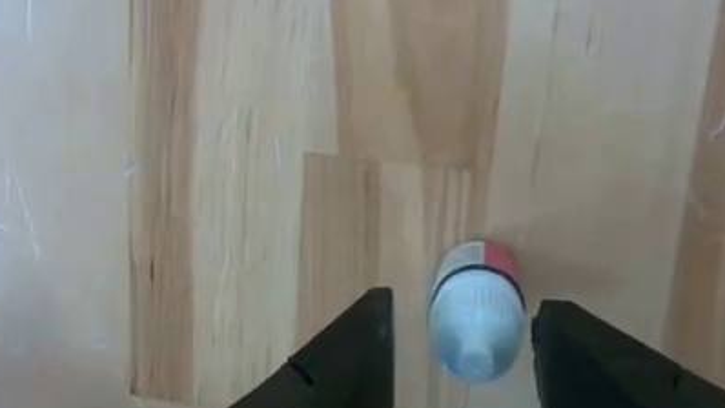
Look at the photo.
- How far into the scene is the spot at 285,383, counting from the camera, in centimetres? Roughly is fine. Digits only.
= 7
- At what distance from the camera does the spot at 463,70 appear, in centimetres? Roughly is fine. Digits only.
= 13
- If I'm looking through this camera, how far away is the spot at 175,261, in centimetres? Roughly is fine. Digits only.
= 15
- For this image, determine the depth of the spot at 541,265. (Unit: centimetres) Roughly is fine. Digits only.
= 13
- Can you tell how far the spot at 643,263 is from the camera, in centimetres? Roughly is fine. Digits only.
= 13
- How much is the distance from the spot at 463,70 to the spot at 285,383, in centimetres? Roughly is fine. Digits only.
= 8
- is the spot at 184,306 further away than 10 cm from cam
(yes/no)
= Yes.
